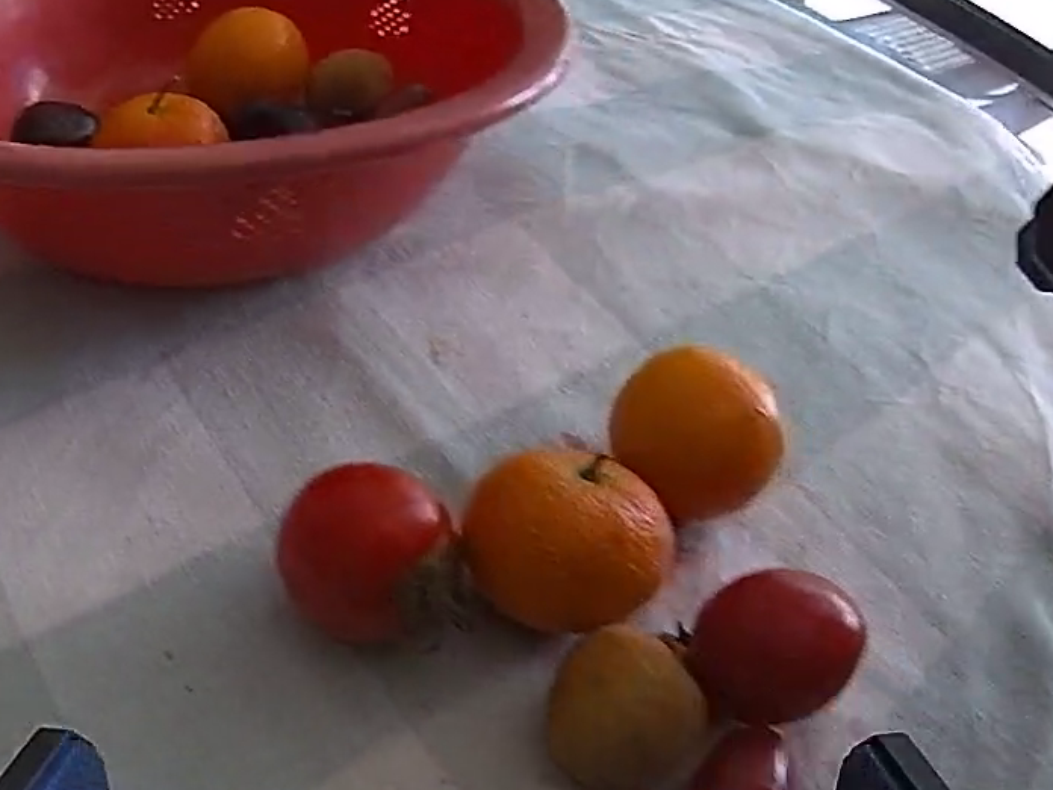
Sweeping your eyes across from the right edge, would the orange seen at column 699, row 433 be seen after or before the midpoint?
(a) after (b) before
b
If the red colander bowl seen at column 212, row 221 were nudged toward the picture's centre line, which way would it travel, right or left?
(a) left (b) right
b
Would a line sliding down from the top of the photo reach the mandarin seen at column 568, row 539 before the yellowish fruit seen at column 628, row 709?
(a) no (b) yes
b
